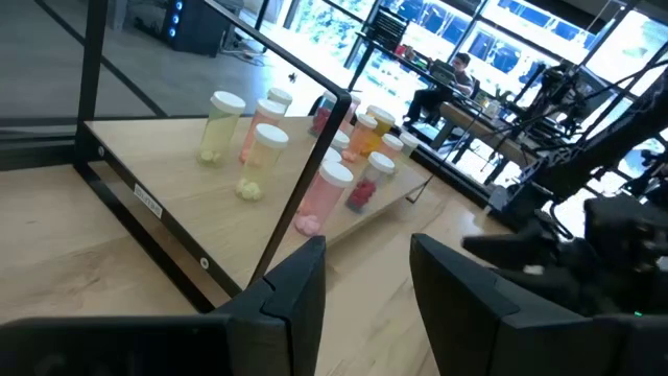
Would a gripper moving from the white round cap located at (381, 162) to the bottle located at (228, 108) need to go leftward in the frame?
yes
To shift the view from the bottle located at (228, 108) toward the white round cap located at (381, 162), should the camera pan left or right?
right
